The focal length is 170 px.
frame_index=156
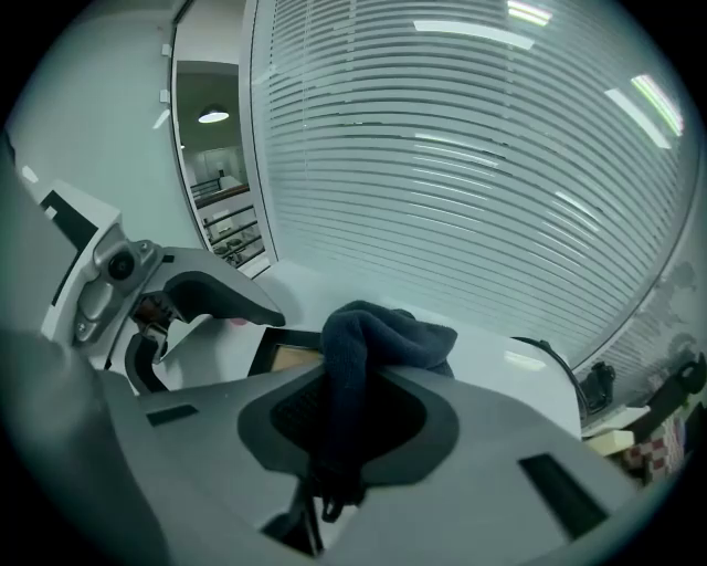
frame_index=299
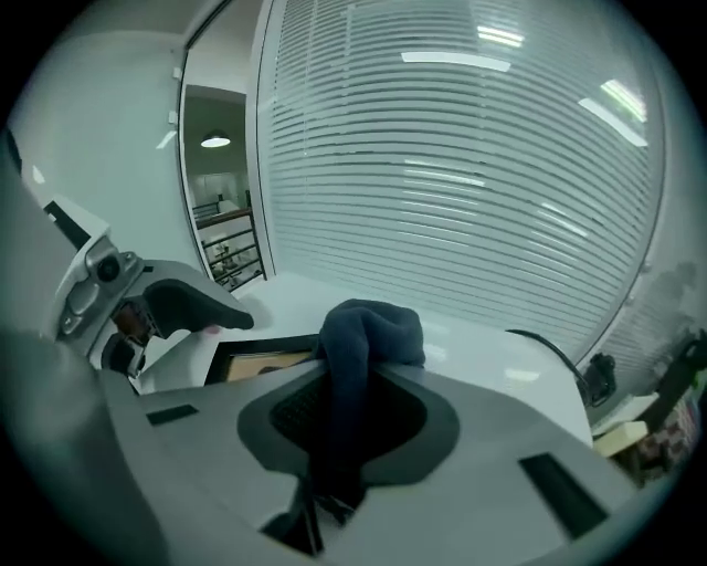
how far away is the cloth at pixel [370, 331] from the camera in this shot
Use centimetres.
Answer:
10.0 centimetres
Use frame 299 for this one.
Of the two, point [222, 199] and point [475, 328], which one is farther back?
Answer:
Point [222, 199]
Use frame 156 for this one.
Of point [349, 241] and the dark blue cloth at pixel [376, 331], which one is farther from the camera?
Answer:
Point [349, 241]
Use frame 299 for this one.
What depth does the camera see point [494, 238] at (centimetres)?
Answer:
26.0 centimetres
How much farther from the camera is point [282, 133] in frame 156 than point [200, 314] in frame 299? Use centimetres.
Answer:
18.5 centimetres
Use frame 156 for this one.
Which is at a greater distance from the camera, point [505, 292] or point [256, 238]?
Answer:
Point [256, 238]
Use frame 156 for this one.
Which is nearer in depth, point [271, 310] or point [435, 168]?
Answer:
Point [271, 310]
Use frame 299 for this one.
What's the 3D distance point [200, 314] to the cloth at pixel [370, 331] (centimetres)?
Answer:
15.1 centimetres
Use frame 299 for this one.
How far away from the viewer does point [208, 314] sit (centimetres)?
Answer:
11.8 centimetres
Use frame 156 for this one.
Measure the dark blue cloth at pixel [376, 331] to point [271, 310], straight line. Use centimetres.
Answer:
8.3 centimetres
